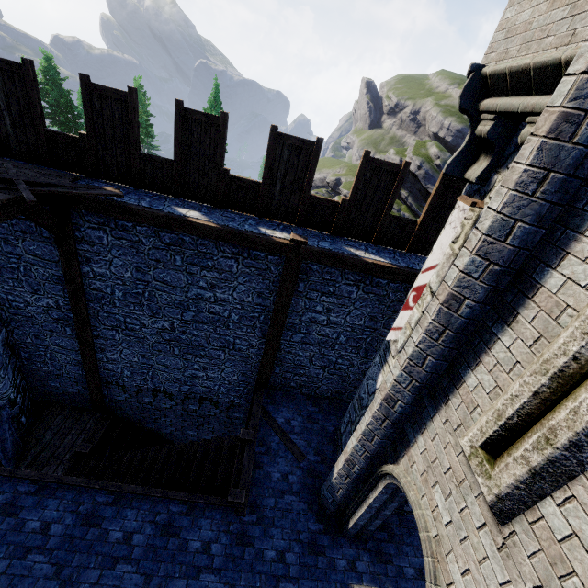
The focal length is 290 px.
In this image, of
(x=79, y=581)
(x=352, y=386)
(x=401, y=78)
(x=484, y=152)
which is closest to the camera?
(x=484, y=152)

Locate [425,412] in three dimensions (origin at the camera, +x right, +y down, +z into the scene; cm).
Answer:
(201, 182, 449)

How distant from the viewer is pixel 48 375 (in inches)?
367

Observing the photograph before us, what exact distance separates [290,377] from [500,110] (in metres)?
7.70

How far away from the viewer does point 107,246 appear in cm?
685

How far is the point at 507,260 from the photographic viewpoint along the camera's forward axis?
319 centimetres

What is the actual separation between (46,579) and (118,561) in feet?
3.47

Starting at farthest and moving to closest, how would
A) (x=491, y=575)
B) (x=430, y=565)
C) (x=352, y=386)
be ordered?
(x=352, y=386) → (x=430, y=565) → (x=491, y=575)

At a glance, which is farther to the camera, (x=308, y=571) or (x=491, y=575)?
(x=308, y=571)

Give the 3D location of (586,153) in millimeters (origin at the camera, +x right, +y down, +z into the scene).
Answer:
(2609, -1249, 2621)

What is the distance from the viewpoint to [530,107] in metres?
3.19

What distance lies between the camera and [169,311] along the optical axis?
782cm

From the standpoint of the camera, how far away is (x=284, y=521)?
21.1ft

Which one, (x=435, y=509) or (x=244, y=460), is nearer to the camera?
(x=435, y=509)

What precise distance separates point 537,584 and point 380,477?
118 inches

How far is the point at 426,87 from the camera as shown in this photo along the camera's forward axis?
7412 cm

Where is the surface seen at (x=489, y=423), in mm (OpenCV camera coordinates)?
(2092, 1383, 3150)

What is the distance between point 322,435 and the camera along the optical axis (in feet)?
27.3

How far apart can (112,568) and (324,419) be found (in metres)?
5.59

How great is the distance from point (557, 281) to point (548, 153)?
1214 mm

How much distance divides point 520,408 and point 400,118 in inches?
3394

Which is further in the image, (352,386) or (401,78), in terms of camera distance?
(401,78)

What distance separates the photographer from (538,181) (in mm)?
2834
